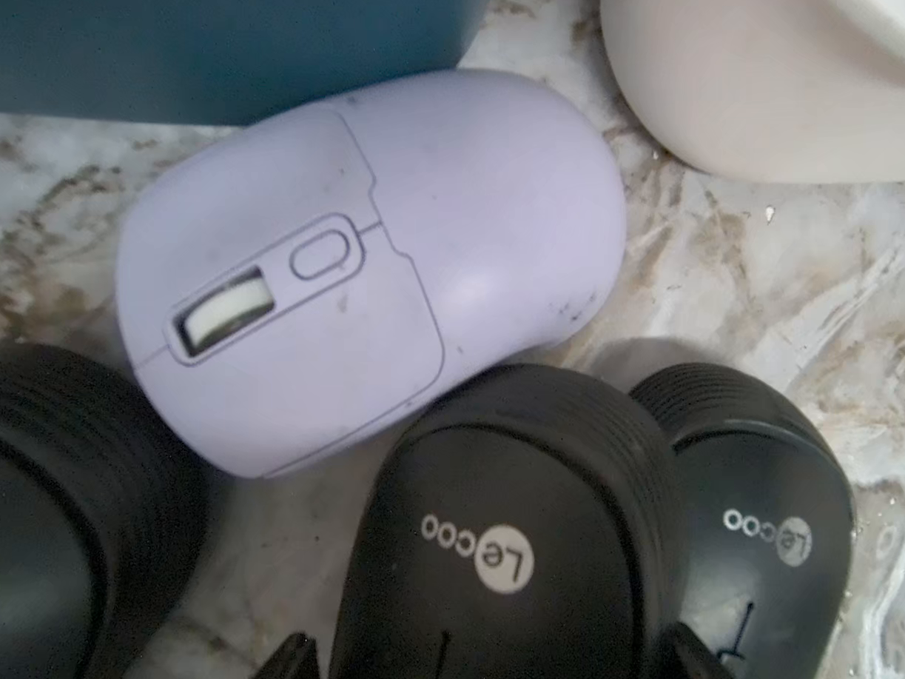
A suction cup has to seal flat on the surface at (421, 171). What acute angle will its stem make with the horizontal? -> 81°.
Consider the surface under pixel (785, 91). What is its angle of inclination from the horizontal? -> 79°.
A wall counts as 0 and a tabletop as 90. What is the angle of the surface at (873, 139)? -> 8°.
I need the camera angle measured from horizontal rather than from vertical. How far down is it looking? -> 79°.
